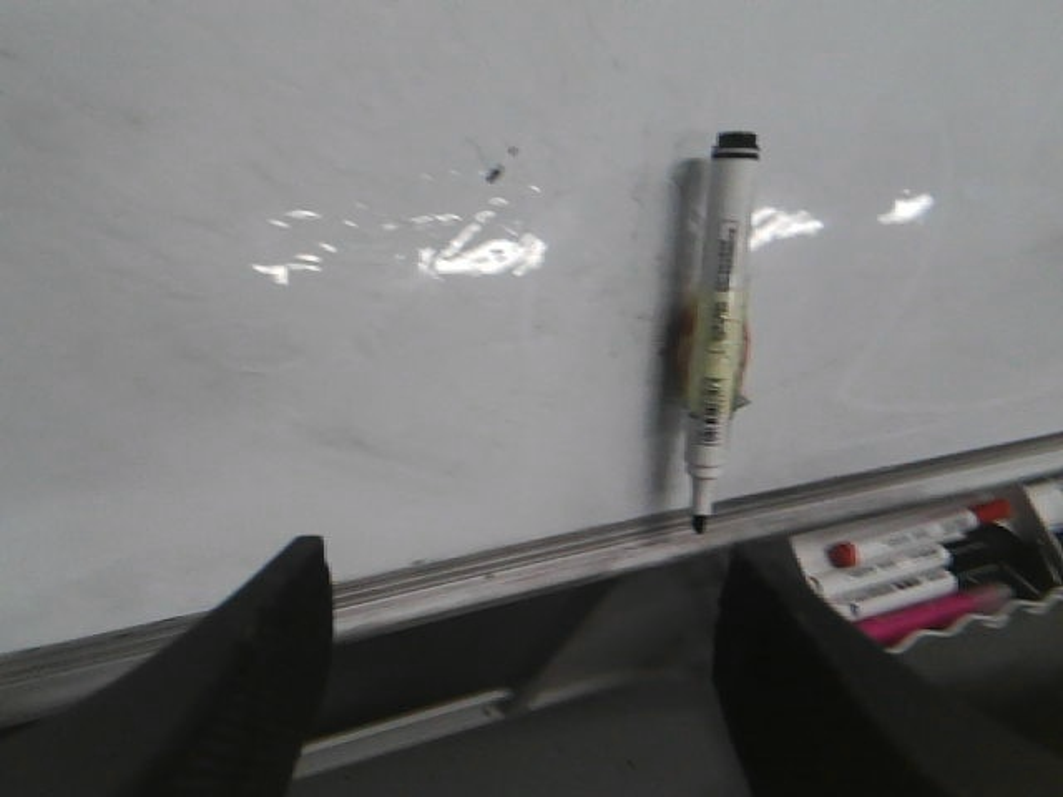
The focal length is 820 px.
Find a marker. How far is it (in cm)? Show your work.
Position in the image: (718, 349)
Opposite edges: (697, 532), (741, 132)
Size in pixels = √((741 − 697)² + (532 − 132)²) = 402 px
Physical size ≈ 13.7 cm
Depth = focal length × physical size ÷ size in pixels = 820 × 13.7 ÷ 402 = 27.9 cm
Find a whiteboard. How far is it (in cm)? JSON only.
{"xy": [338, 286], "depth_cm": 24.2}
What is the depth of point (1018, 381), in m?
0.367
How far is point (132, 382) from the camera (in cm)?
22.6
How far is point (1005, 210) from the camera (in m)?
0.342
